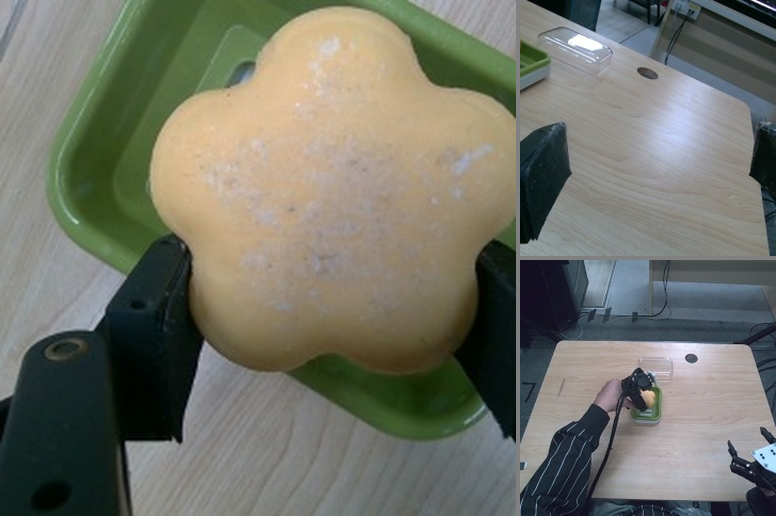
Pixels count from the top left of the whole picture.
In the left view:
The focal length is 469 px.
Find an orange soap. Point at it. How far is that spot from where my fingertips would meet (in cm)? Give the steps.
Where the fingertips would meet: at (319, 266), depth ≈ 11.2 cm
Orange soap: at (340, 188), depth ≈ 6.3 cm
Ahead = object depth - fingertip depth = 6.3 - 11.2 = -4.9 cm
Right of the fingertips ≈ -0.1 cm
Down from the fingertips ≈ -1.1 cm
Straight-line distance = sqrt(ahead^2 + right^2 + down^2) = sqrt((-4.9)^2 + (-0.1)^2 + (-1.1)^2) = 5.0 cm
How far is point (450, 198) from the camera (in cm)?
6.3
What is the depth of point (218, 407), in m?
0.16
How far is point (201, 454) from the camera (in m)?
0.16
